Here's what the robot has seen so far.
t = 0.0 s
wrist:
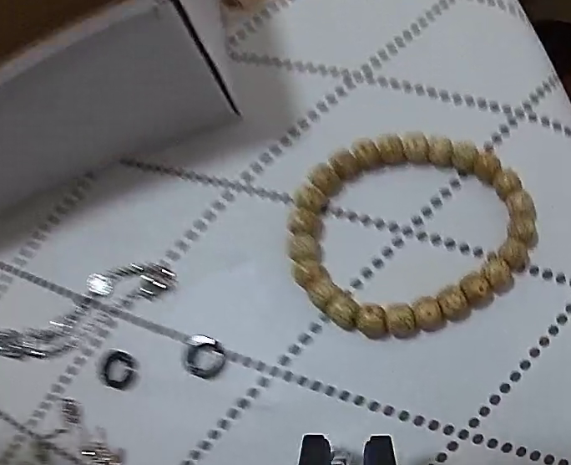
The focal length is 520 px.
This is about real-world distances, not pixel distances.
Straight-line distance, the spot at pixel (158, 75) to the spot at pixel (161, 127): 3.1 cm.
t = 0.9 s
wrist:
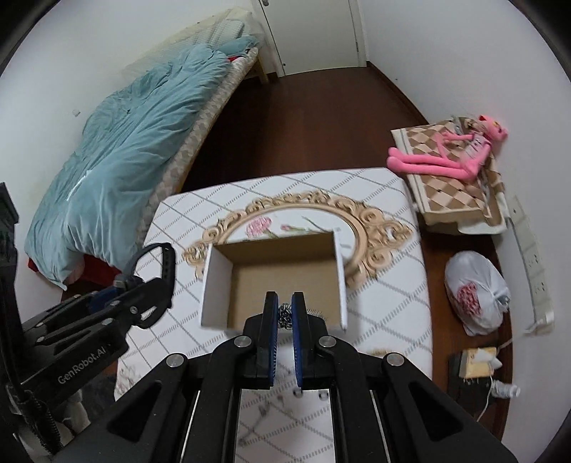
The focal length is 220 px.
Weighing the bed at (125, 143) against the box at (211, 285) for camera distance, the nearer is the box.
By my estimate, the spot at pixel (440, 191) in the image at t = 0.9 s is 57.8 cm from the camera.
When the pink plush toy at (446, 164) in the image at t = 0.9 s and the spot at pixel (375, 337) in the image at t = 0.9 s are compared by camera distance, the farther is the pink plush toy at (446, 164) in the image at t = 0.9 s.
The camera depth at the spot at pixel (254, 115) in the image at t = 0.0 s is 20.1 cm.
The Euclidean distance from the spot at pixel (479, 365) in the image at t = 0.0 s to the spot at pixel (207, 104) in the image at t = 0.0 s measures 13.5 cm.
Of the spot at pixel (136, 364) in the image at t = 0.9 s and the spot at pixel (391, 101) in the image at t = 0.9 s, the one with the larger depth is the spot at pixel (391, 101) in the image at t = 0.9 s.
